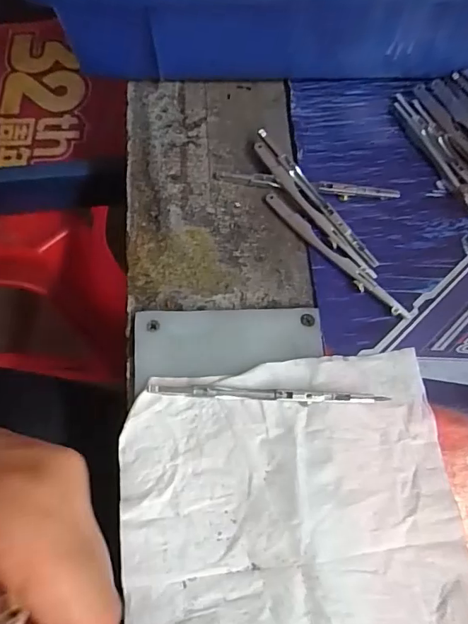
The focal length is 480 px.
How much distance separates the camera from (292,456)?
21.7 cm

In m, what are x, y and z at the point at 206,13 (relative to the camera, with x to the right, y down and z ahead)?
(-0.014, -0.155, 0.252)

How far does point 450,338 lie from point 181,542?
16.4 centimetres

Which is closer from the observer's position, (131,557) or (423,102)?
(131,557)

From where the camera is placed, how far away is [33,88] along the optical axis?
0.533 m

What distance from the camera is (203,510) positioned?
0.697 feet

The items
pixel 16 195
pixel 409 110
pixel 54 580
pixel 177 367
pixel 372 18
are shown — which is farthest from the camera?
pixel 16 195

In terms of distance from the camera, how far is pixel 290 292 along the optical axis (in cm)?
26.0

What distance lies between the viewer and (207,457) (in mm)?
219

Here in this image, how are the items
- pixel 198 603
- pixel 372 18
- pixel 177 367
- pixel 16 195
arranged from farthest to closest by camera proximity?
pixel 16 195 → pixel 372 18 → pixel 177 367 → pixel 198 603

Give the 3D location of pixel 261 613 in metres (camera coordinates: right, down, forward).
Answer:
(0.011, 0.122, 0.195)

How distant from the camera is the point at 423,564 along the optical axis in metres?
0.210

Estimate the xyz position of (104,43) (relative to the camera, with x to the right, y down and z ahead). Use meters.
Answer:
(-0.073, -0.151, 0.271)

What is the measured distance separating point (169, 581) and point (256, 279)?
0.149 meters

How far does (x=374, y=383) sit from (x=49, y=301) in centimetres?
46.1

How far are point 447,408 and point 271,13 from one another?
8.71 inches

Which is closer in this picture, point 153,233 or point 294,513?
point 294,513

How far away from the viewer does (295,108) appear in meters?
0.301

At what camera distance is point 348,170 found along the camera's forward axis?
0.949ft

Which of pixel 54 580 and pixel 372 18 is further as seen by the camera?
pixel 372 18

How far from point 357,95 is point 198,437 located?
23.3cm

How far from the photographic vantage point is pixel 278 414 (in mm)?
227

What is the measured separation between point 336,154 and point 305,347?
5.03 inches
